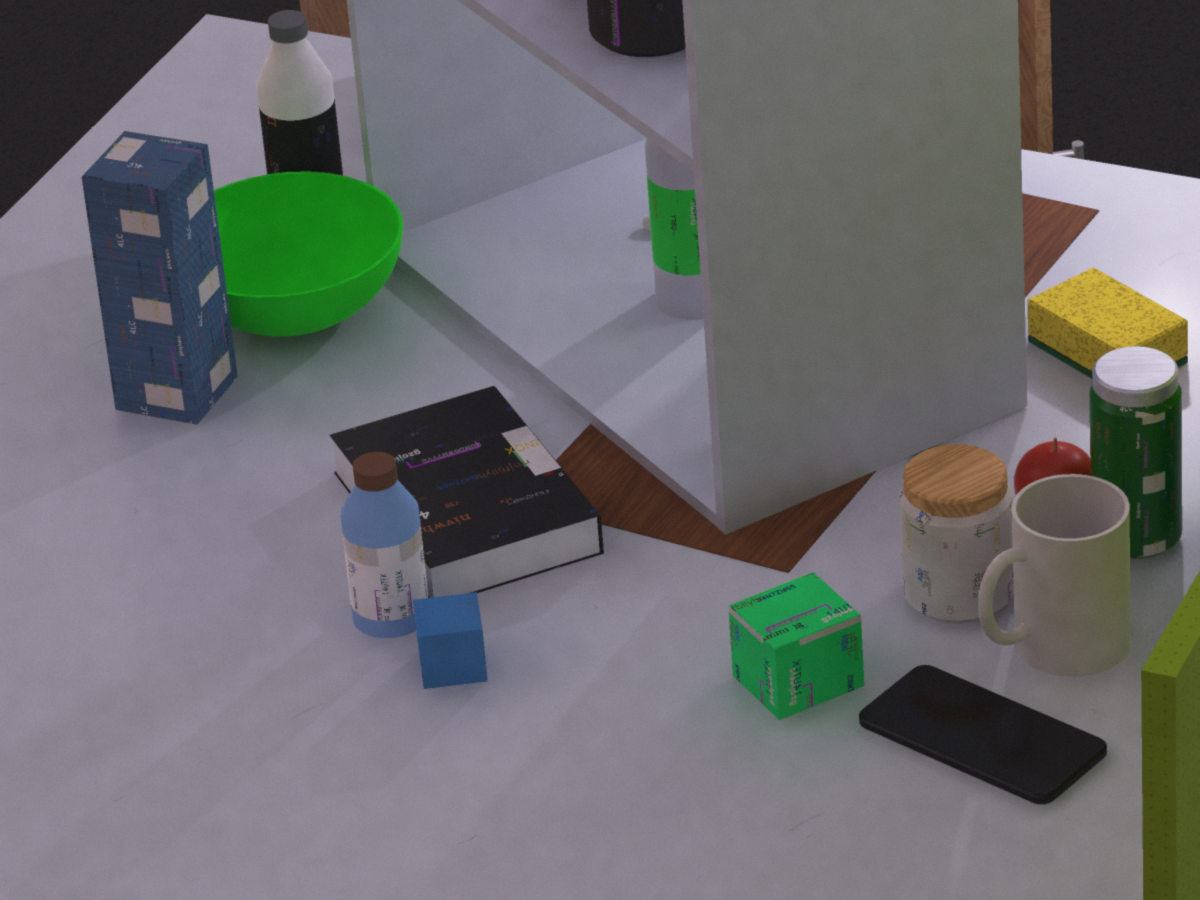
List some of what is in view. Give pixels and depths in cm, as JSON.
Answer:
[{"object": "cube", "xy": [450, 640], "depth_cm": 342.7}, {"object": "book", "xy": [479, 492], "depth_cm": 358.2}]

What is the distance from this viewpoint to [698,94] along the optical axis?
3374mm

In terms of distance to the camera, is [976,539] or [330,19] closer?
[976,539]

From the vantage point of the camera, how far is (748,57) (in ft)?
11.100

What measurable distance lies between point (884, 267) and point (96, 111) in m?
2.484

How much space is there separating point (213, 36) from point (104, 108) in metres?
1.664

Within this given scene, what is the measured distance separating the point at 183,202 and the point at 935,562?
63.5cm

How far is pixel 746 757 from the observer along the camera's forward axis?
3358mm

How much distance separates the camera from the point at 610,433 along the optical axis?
3682 millimetres

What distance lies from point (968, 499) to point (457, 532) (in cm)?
37.7

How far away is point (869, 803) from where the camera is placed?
330.8 centimetres

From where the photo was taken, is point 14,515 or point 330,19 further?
point 330,19

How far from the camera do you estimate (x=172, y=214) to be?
143.49 inches

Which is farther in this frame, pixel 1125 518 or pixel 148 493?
pixel 148 493

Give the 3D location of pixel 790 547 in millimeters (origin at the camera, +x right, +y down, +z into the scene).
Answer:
(136, 69, 3556)

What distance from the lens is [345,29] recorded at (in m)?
4.531

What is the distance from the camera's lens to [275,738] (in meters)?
3.412

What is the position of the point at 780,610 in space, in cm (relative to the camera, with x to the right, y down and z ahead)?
(12.3, 10.9, 339.1)
